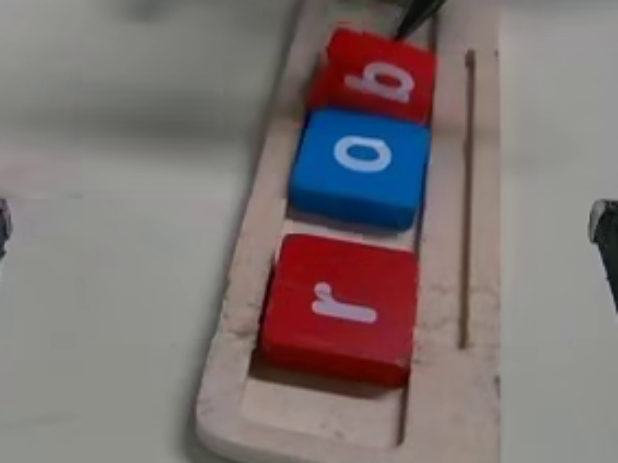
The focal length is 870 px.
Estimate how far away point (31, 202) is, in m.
0.237
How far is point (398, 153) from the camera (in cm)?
23.1
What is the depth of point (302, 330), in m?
0.193
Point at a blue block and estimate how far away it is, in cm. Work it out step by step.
Pixel: (361, 164)
Edge pixels: (297, 156), (421, 181)
Apparent size = √((421 - 297)² + (181 - 156)²) = 126 px
Actual size ≈ 3.3 cm
Distance = focal length × actual size / apparent size = 870 × 3.3 / 126 = 22.8 cm
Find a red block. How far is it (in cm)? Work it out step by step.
Pixel: (341, 304)
Edge pixels: (269, 296), (413, 321)
Apparent size = √((413 - 269)² + (321 - 296)²) = 146 px
Actual size ≈ 3.3 cm
Distance = focal length × actual size / apparent size = 870 × 3.3 / 146 = 19.7 cm
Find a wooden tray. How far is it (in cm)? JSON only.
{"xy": [420, 442], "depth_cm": 18.3}
